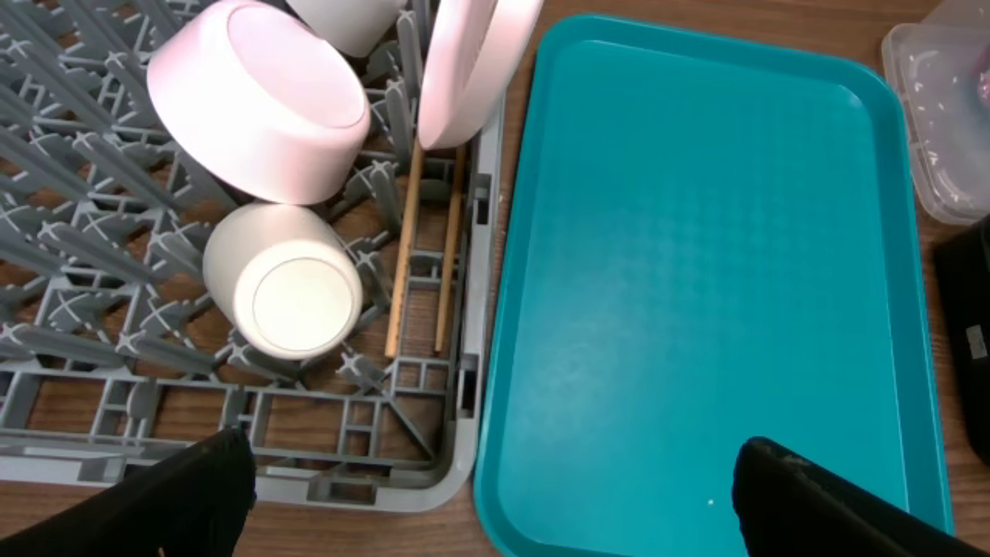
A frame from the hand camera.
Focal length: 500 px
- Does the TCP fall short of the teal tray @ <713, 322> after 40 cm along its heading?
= no
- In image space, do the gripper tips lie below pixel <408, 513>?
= no
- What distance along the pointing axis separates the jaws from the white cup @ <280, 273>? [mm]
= 127
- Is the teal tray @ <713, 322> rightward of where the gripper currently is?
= yes
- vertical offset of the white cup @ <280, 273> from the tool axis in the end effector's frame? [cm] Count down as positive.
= 2
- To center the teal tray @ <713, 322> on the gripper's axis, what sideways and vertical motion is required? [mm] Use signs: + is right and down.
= (154, 111)
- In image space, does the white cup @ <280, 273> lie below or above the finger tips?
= above
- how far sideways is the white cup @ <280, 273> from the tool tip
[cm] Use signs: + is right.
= -9
